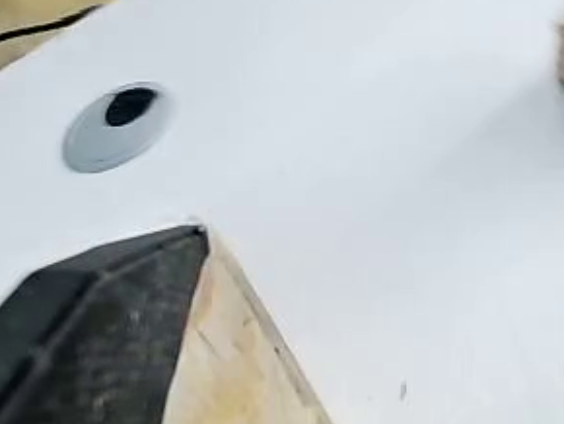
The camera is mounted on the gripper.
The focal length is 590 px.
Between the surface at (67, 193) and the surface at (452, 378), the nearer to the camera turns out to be the surface at (452, 378).
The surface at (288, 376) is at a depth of 17.1 cm.
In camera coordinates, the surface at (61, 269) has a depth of 7.7 cm.
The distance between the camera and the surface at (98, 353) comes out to 7.3 cm.
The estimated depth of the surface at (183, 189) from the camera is 25.3 cm.
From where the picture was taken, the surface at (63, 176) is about 28.9 cm away.
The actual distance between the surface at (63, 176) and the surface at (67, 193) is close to 1.3 cm.
